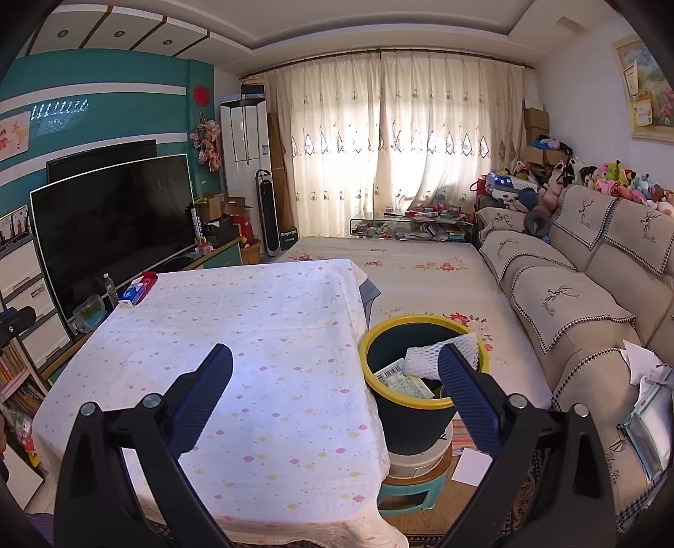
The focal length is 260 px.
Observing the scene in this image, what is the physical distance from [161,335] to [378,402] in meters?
0.418

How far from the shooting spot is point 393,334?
511mm

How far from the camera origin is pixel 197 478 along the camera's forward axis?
183 mm

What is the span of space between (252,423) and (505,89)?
132.02 inches

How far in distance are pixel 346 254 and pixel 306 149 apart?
1468 millimetres

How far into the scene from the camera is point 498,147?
2.166 m

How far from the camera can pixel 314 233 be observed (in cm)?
315.0

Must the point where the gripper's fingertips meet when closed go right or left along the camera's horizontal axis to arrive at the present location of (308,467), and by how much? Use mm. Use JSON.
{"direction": "left", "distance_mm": 28}

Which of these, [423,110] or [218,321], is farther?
[423,110]

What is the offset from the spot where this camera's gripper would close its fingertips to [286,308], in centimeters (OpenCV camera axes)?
(-9.3, 2.6, 36.1)

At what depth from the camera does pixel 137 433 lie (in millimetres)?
47

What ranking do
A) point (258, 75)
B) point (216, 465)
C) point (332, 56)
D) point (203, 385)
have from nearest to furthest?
point (203, 385) → point (216, 465) → point (332, 56) → point (258, 75)

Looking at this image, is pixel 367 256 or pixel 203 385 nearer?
pixel 203 385

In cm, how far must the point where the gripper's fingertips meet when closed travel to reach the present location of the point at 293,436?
19.1

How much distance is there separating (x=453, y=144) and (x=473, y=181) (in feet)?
1.529

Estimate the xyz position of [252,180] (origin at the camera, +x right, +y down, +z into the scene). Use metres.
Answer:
(-0.881, -1.029, 2.568)

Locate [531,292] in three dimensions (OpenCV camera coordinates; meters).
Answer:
(0.972, 0.082, 1.005)

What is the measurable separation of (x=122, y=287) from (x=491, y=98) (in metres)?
3.823

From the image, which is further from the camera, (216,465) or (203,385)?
(216,465)

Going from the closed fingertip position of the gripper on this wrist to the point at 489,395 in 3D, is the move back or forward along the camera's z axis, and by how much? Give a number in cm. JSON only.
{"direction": "back", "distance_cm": 5.9}

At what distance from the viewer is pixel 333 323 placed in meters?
0.435

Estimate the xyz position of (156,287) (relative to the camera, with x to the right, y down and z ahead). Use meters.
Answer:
(-0.494, 0.033, 0.596)

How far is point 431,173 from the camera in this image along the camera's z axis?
2560 mm

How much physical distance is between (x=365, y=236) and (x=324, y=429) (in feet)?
8.353

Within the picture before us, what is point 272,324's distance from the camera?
0.443 metres

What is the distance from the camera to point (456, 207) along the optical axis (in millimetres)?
2540

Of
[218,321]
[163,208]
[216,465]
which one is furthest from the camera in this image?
[163,208]
